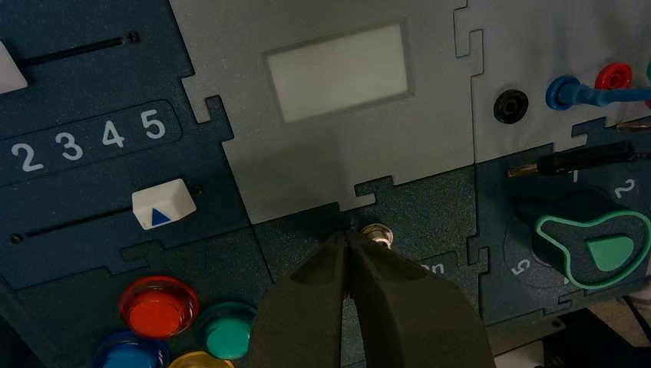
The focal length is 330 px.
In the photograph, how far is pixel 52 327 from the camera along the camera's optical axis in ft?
0.469

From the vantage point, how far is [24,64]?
0.104 meters

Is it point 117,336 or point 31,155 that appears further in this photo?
point 117,336

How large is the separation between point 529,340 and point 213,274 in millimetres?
483

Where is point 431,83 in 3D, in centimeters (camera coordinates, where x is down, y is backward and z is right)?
(-4.0, -12.7, 4.1)

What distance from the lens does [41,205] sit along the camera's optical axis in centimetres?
12.2

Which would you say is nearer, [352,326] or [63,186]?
[63,186]

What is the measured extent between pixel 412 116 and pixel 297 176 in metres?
0.051

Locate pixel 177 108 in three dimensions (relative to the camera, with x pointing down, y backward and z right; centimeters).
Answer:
(-2.8, -11.6, -5.2)

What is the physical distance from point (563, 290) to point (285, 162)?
169 mm

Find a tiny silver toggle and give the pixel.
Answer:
(378, 234)

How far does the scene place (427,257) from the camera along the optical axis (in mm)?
159

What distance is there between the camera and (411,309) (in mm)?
75

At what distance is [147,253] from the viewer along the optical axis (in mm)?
136

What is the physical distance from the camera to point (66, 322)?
0.143m

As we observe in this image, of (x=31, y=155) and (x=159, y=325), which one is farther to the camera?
(x=159, y=325)

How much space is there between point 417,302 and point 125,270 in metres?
0.121

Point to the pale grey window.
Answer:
(338,70)

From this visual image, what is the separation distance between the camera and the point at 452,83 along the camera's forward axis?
12.8 centimetres
